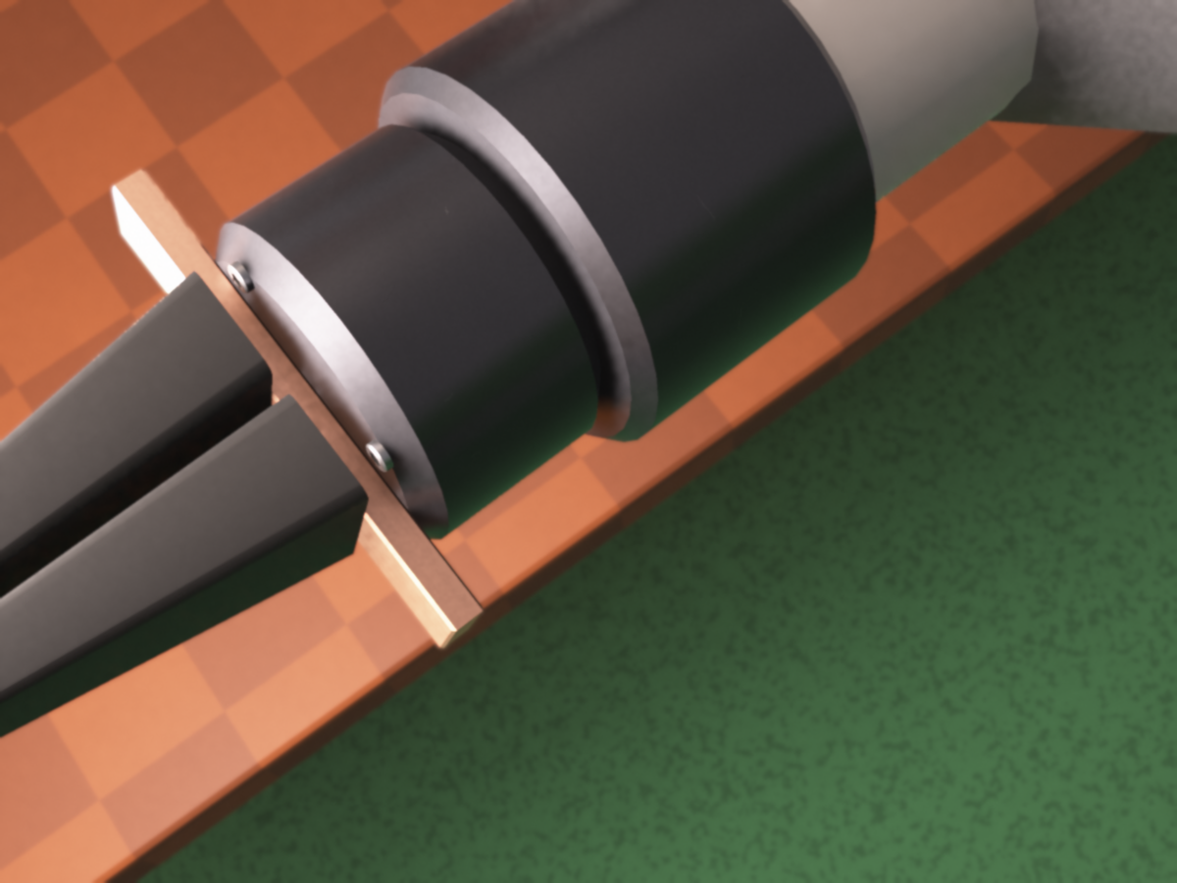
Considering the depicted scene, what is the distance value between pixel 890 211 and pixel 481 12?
19.6 centimetres

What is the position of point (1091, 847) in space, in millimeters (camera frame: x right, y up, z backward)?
(373, -301, -1171)

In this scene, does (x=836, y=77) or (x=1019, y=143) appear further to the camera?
(x=1019, y=143)

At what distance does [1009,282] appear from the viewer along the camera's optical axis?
133.1cm

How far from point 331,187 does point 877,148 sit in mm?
92

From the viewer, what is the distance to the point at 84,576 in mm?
220

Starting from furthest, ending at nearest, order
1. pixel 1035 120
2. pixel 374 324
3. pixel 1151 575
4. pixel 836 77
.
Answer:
pixel 1151 575
pixel 1035 120
pixel 836 77
pixel 374 324

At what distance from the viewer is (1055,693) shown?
47.68 inches

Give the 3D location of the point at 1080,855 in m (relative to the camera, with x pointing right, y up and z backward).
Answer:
(0.365, -0.306, -1.169)

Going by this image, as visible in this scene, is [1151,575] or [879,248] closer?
[879,248]

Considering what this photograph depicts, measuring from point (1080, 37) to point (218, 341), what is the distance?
15.9 centimetres

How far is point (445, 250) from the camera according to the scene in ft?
0.753

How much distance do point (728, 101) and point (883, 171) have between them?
0.144 feet

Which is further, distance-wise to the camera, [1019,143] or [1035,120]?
[1019,143]

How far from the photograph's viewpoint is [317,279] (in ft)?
0.740

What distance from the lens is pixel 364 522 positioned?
241mm

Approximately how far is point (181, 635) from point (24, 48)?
0.521 metres

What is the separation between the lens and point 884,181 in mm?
274

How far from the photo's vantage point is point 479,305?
0.230 meters

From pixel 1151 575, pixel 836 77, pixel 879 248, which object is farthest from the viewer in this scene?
pixel 1151 575

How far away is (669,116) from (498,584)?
372 millimetres

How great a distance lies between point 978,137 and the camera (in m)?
0.640

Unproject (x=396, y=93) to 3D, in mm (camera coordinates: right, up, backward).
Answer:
(-31, 56, -253)
